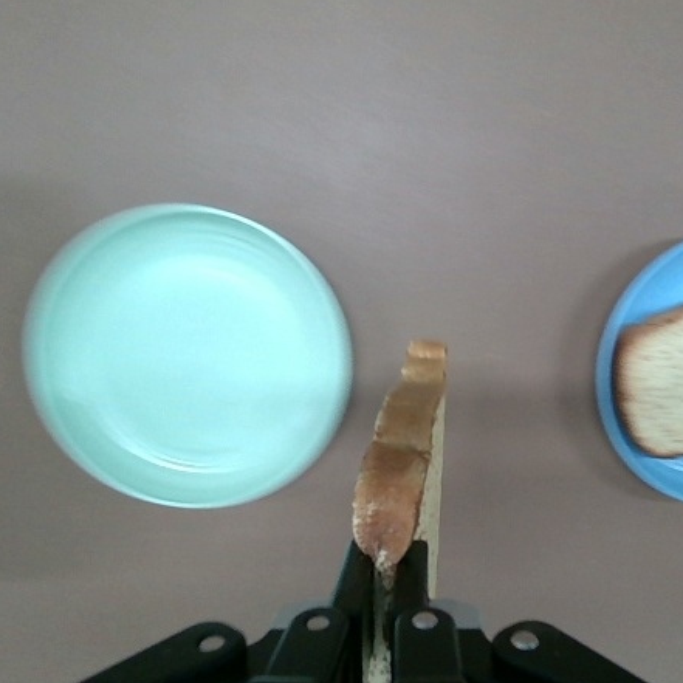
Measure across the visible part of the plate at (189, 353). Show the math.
True size ~ 20.1 cm
Edges: (187, 205), (187, 505)
Apparent size = 505 - 205 = 300 px
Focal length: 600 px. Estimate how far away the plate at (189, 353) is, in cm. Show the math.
Distance from the camera = focal length * true size / apparent size = 600 * 20.1 / 300 = 40.2 cm
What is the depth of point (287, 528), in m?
0.436
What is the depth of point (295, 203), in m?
0.402
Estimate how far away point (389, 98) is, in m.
0.397
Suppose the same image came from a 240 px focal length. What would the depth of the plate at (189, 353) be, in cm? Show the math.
Distance from the camera = focal length * true size / apparent size = 240 * 20.1 / 300 = 16.1 cm
